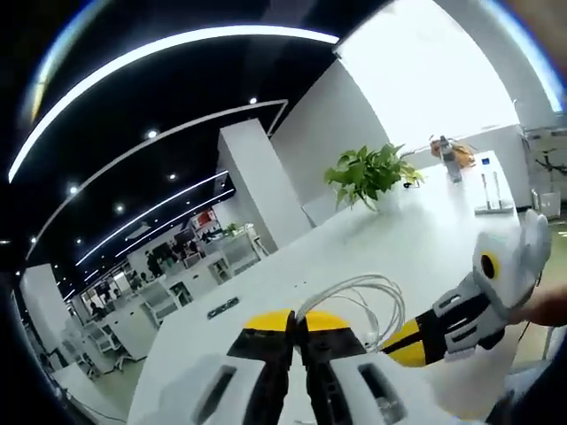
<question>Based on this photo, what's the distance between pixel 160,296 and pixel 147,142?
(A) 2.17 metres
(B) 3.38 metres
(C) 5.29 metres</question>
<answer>A</answer>
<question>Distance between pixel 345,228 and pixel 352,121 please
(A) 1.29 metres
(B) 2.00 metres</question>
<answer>B</answer>
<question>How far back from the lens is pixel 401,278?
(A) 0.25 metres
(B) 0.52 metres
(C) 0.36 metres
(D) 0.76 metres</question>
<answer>C</answer>
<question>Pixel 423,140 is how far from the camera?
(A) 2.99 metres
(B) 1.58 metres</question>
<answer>B</answer>
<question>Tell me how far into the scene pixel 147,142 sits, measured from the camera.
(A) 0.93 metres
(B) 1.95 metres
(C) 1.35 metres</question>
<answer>B</answer>
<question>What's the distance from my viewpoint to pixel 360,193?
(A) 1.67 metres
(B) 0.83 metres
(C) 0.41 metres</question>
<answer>B</answer>
